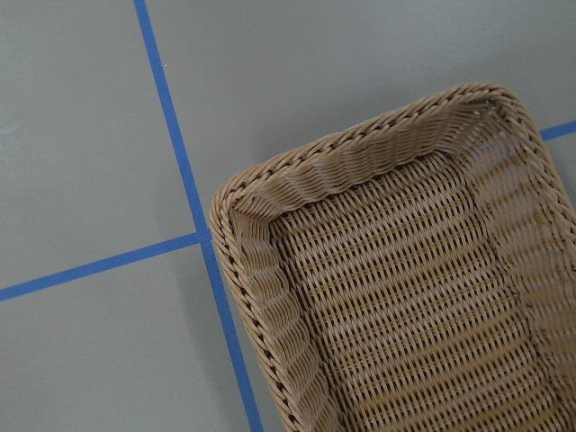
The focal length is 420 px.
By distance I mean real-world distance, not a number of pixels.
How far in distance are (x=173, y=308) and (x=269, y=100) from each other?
0.202 meters

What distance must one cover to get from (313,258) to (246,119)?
13.9 cm

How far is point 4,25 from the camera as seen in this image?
0.386m

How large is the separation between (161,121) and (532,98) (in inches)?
13.11

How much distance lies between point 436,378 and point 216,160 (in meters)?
0.259

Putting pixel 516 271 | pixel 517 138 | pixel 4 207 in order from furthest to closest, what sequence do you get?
1. pixel 4 207
2. pixel 516 271
3. pixel 517 138

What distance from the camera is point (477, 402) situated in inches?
13.05

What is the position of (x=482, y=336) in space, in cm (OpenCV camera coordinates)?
(15.7, 9.5, 33.6)

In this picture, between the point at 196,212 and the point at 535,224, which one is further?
the point at 196,212

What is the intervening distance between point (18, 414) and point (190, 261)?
193 millimetres

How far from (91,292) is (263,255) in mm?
157

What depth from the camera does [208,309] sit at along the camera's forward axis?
0.357 metres

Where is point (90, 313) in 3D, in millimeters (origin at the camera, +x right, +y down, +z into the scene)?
(-170, 82, 359)

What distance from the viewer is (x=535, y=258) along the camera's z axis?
1.043 feet

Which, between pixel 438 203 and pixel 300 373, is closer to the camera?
pixel 300 373

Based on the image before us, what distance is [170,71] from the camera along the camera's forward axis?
380 millimetres

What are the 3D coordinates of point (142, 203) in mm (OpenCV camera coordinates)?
(-128, -12, 368)

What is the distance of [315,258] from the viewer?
347 mm

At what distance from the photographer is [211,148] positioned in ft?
1.222

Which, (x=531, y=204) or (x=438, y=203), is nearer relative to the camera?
(x=531, y=204)

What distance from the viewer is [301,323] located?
338mm

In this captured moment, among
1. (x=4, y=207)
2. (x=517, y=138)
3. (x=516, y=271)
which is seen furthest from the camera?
(x=4, y=207)

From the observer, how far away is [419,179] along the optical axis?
1.154 ft
